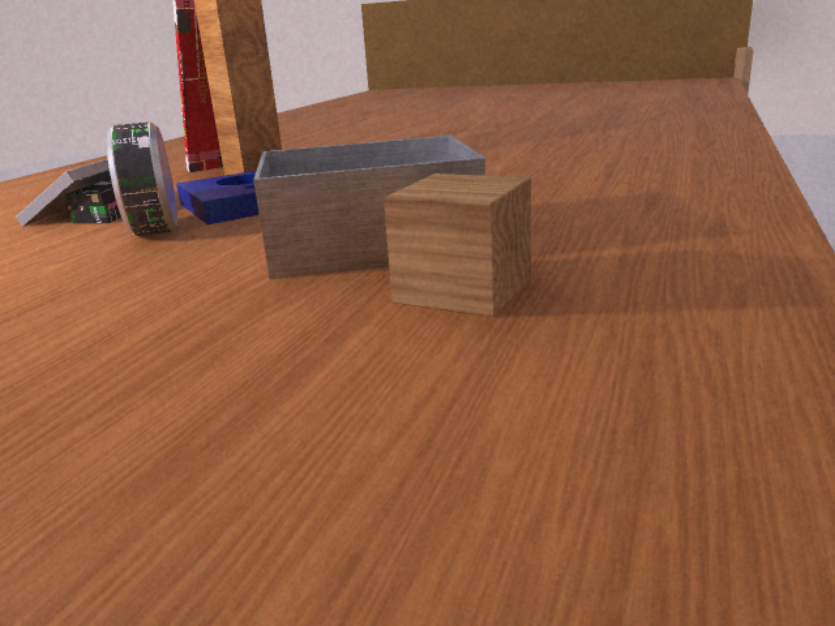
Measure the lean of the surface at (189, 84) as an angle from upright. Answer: 25 degrees
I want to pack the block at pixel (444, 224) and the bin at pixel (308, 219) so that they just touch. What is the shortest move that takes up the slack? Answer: 0.015 m
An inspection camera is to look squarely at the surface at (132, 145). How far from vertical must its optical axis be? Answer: 44 degrees
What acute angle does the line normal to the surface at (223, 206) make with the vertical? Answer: 90 degrees
